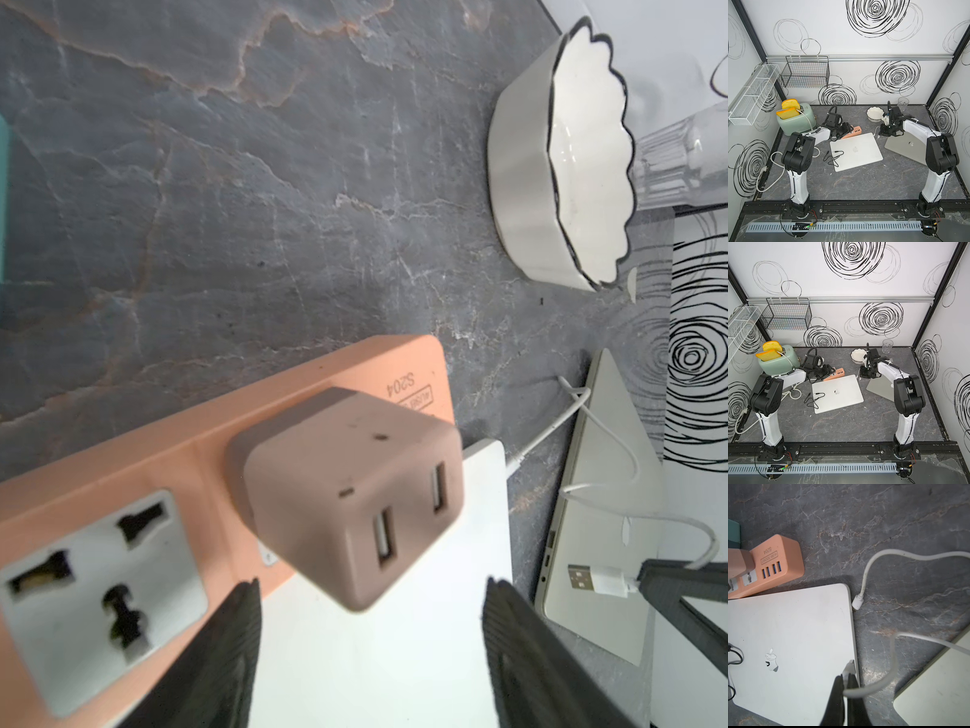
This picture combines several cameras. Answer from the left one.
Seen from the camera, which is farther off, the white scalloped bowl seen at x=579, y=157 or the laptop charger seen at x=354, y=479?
The white scalloped bowl.
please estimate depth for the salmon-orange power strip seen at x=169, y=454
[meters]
0.097 m.
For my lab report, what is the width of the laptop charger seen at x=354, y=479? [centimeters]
4.7 cm.
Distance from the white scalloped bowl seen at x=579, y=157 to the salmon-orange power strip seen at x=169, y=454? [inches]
12.8 in.
